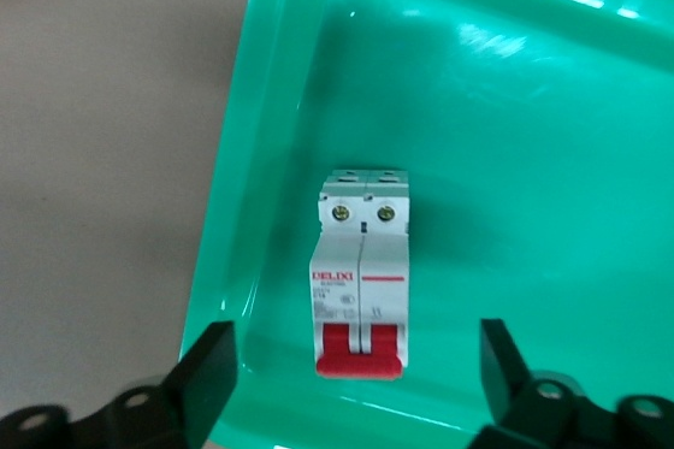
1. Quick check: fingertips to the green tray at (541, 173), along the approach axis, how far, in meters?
0.059 meters
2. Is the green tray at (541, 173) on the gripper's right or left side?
right
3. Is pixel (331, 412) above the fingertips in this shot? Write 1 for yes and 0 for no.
0
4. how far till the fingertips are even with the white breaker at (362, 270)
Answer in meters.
0.006 meters
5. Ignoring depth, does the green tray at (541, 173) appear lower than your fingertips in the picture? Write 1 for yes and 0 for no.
0
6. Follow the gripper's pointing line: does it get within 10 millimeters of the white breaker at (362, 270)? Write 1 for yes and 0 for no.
0
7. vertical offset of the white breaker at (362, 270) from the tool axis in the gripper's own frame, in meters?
0.021 meters up
